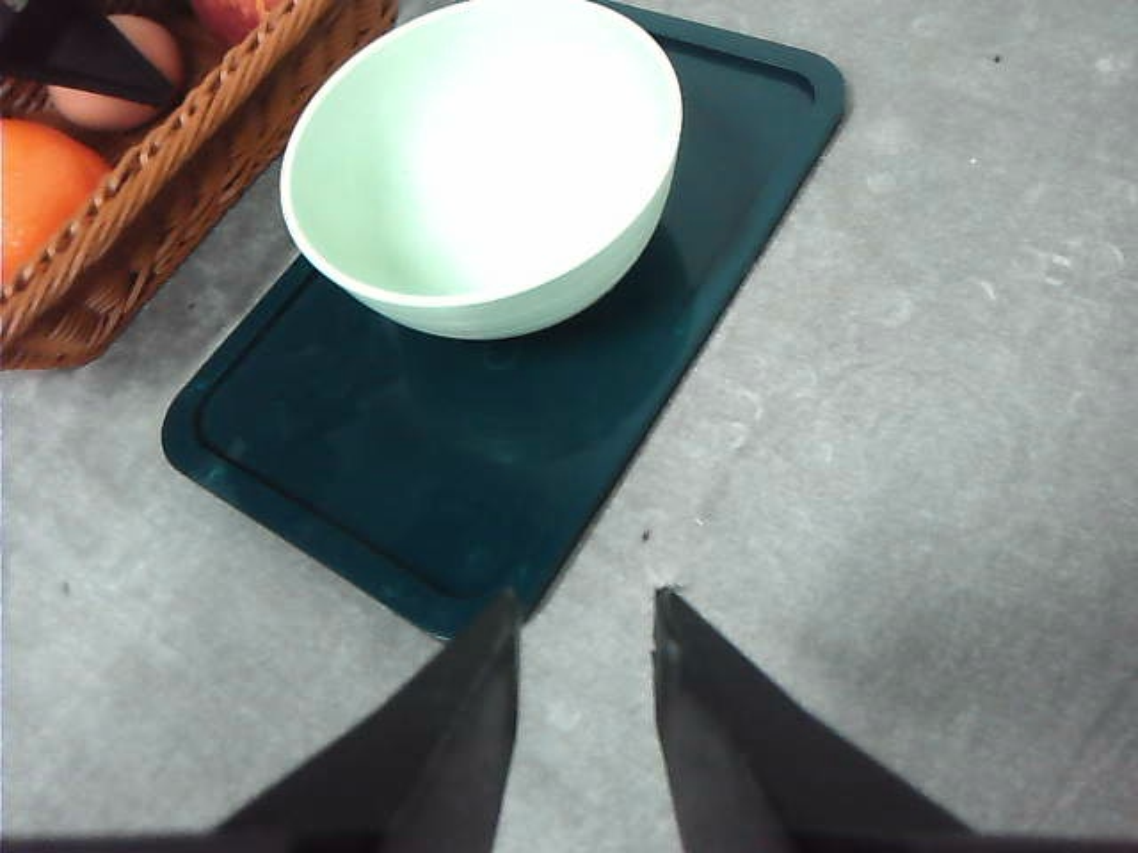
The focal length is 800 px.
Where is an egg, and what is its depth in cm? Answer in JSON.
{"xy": [89, 111], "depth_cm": 34.0}
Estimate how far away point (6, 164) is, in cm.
29.1
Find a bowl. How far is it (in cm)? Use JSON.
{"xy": [475, 173], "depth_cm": 31.4}
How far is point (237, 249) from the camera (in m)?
0.342
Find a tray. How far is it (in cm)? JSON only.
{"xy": [440, 470], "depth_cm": 27.5}
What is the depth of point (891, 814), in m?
0.069
